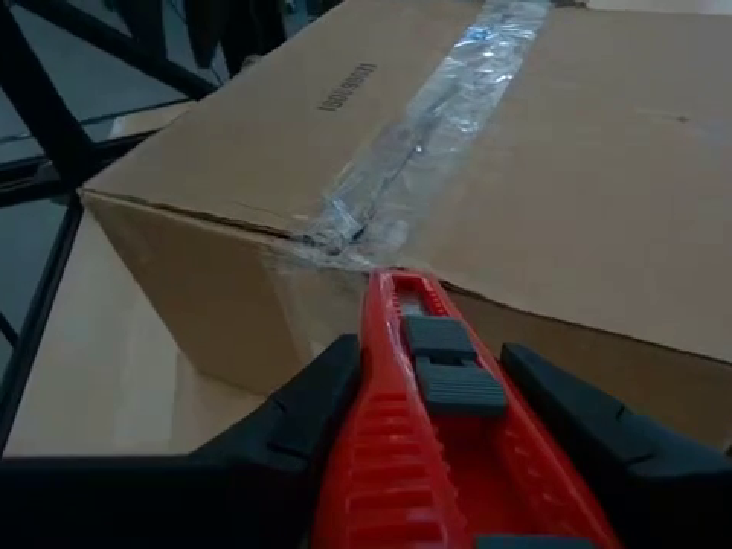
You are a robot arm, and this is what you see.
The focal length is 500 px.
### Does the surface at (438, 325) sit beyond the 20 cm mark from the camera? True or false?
False.

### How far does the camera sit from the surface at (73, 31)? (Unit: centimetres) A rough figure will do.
Approximately 49 cm.

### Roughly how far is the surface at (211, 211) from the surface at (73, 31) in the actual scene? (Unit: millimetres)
Approximately 411 mm.

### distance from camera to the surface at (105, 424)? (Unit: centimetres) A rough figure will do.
Approximately 35 cm.

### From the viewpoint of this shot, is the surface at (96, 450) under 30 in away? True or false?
True.

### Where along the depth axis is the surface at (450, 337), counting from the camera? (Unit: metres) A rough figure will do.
Approximately 0.09 m.

